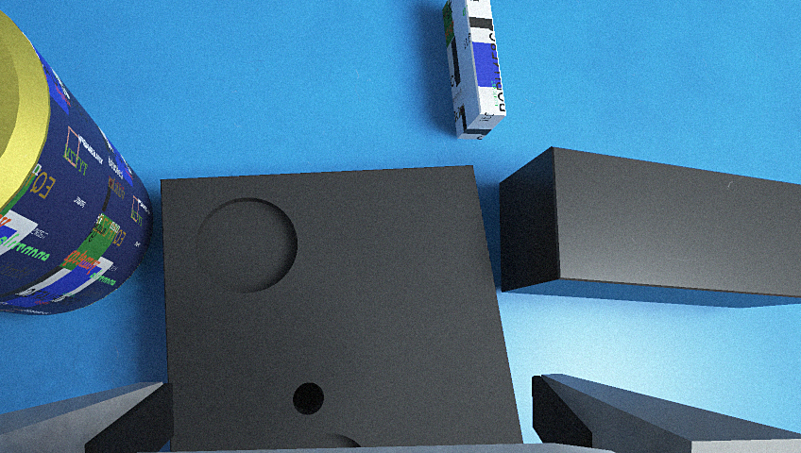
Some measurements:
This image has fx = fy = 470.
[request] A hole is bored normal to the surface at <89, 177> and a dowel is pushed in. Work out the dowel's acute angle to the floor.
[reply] 0°.
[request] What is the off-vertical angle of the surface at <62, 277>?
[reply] 0°.
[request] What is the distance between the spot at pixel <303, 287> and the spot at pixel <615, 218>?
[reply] 13.8 centimetres.
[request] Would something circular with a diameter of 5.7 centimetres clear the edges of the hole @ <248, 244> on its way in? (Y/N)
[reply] N.
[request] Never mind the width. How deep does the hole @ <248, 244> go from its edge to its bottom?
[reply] 0.5 centimetres.
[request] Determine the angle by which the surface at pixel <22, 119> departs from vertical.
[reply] 45°.
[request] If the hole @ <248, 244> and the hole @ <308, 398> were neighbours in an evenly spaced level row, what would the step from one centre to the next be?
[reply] 6.6 centimetres.
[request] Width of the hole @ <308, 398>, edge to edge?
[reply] 1.2 centimetres.
